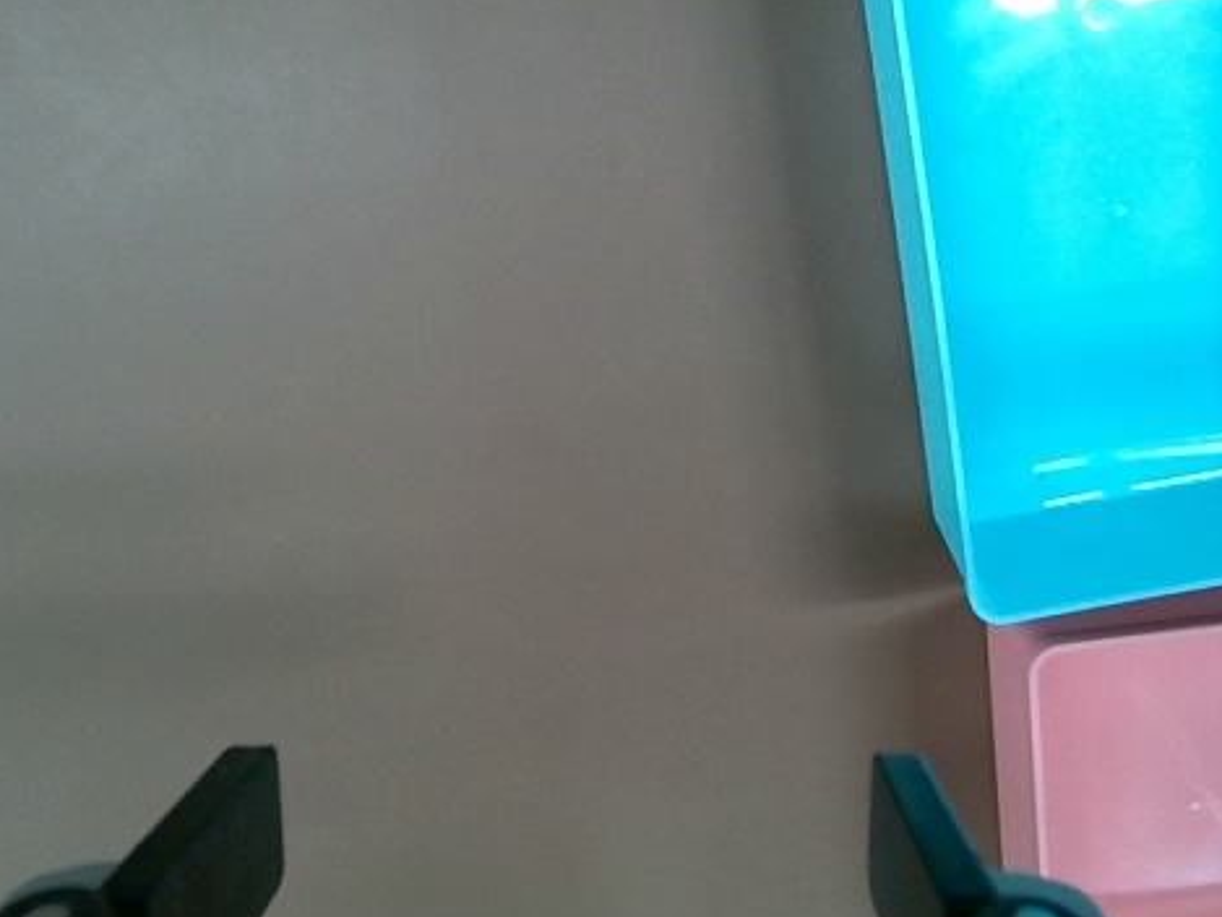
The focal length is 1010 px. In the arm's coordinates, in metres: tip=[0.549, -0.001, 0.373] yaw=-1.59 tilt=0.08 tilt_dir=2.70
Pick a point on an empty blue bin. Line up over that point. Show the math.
Empty blue bin: pixel (918, 251)
Spot straight below the gripper: (646, 389)
Offset right in the image ≈ 0.123 m
Offset up in the image ≈ 0.073 m
Image right, in the arm's axes = (cos(yaw), sin(yaw)) = (cos(-1.59), sin(-1.59)) = (-0.019, -1.000)
Image up, in the arm's axes = (-sin(yaw), cos(yaw)) = (1.000, -0.019)
Move = offset right × image right + offset up × image up = 0.123 × (-0.019, -1.000) + 0.073 × (1.000, -0.019) = (0.071, -0.124) m
Target = tip + move = (0.549, -0.001) + (0.071, -0.124) = (0.620, -0.125) m
Distance to move = √(0.071² + (-0.124)²) = 0.143 m
Lined up already (within 0.02 m)? 0.143 ≥ 0.02, so no
